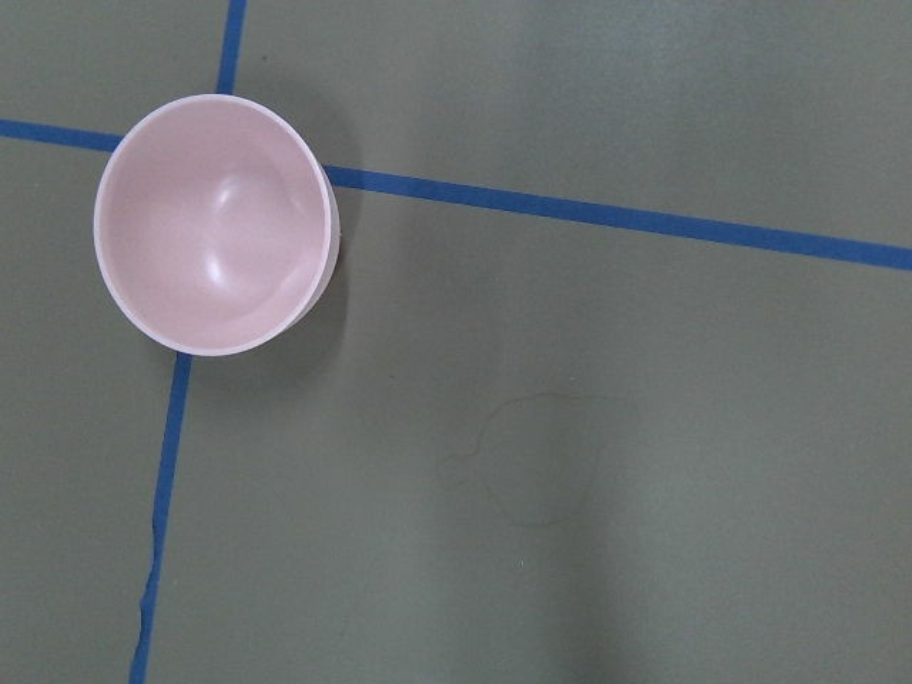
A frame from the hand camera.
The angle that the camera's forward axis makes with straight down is 10 deg.
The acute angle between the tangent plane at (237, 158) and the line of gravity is 27 deg.
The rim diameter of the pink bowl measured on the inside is 0.114m.
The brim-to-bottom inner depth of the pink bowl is 0.053m.
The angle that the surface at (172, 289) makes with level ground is 63 deg.
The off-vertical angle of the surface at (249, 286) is 69 deg.
